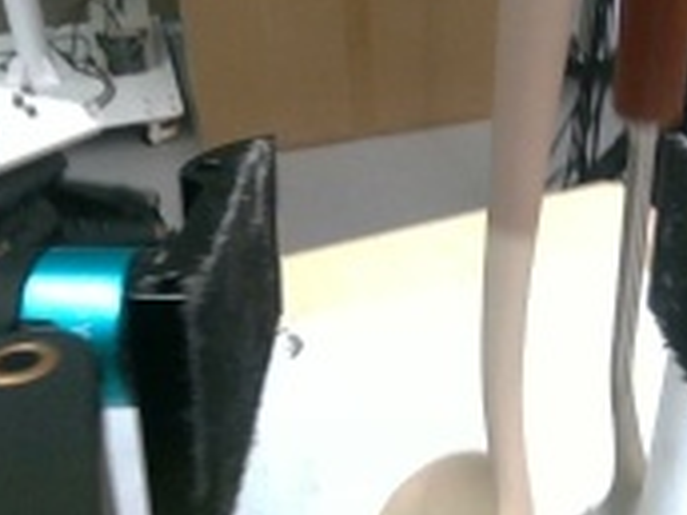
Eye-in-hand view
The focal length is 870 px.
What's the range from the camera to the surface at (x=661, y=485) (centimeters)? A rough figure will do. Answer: 25 centimeters
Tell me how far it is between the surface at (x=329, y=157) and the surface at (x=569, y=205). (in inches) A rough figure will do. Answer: 52 inches
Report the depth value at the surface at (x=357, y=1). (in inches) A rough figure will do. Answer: 75 inches
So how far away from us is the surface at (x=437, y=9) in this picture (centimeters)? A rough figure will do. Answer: 196 centimeters
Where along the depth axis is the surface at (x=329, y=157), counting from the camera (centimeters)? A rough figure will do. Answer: 203 centimeters
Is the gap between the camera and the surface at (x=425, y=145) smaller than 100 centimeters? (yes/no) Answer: no
